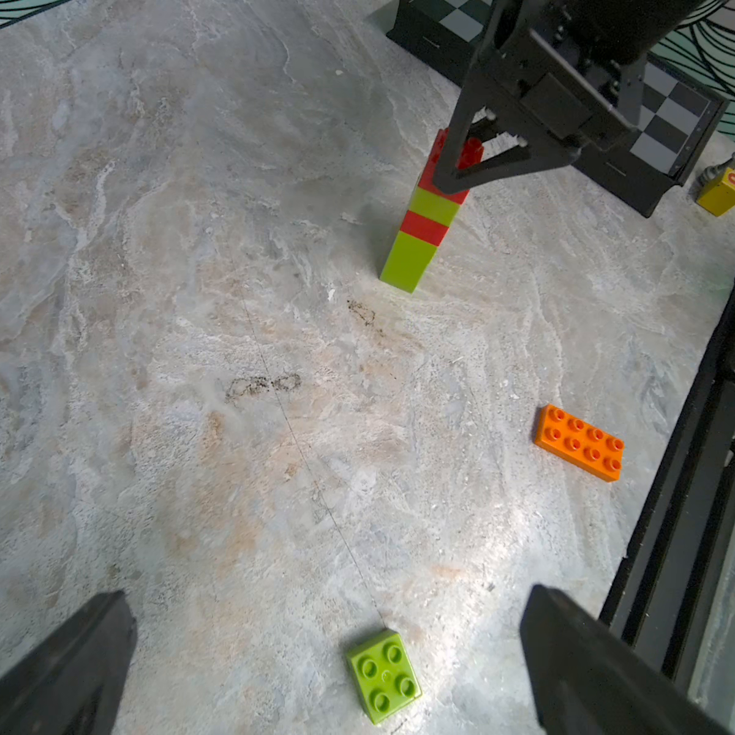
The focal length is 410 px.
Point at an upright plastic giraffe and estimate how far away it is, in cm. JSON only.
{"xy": [419, 235], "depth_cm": 30.1}
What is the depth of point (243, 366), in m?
0.31
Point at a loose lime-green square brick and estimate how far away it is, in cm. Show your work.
Pixel: (384, 675)
Edge pixels: (357, 686), (411, 665)
Apparent size = sqrt((411 - 357)^2 + (686 - 665)^2) = 58 px
True size ≈ 3.4 cm
Depth = focal length * true size / apparent size = 410 * 3.4 / 58 = 24.0 cm
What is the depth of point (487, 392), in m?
0.33
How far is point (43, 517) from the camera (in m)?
0.26
